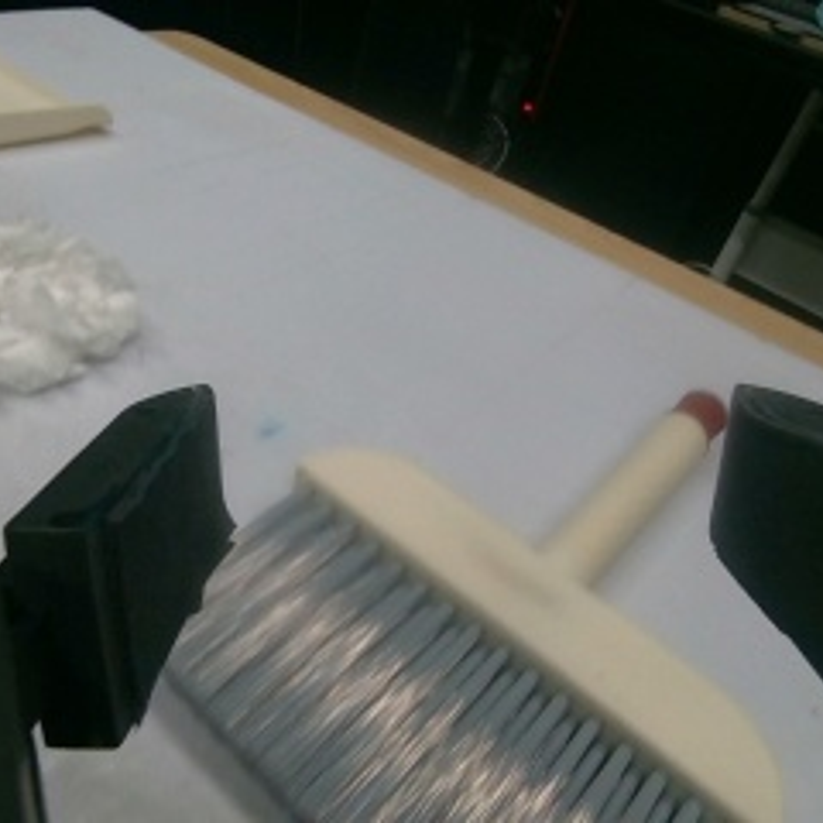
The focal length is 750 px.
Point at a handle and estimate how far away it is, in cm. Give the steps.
Position in the image: (591, 540)
Opposite edges: (619, 466), (659, 503)
Size in the image = sqrt((659 - 619)^2 + (503 - 466)^2) = 54 px
Physical size: about 2.1 cm
Distance = focal length * physical size / size in the image = 750 * 2.1 / 54 = 29.2 cm
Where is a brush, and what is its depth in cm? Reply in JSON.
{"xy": [409, 666], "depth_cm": 20.0}
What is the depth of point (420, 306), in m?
0.37
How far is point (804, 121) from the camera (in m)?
1.45
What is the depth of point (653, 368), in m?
0.38
